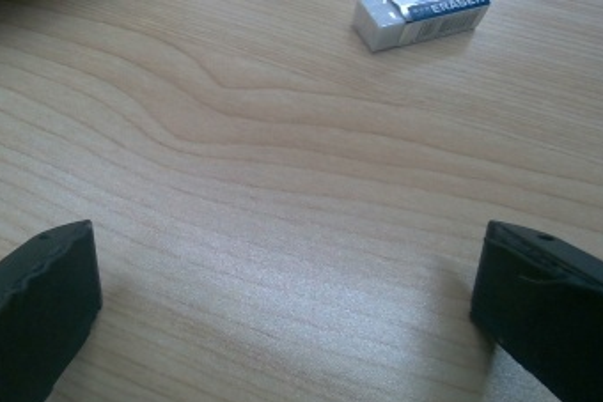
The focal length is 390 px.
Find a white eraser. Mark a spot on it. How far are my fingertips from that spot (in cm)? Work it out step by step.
Where the fingertips would meet: at (281, 234), depth ≈ 11.2 cm
White eraser: at (394, 22), depth ≈ 12.8 cm
Ahead = object depth - fingertip depth = 12.8 - 11.2 = 1.6 cm
Right of the fingertips ≈ 3.9 cm
Down from the fingertips ≈ -7.0 cm
Total distance = sqrt(ahead^2 + right^2 + down^2) = sqrt(1.6^2 + 3.9^2 + (-7.0)^2) = 8.2 cm
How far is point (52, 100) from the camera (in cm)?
12.7
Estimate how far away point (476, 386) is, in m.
0.088
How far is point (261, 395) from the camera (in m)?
0.087
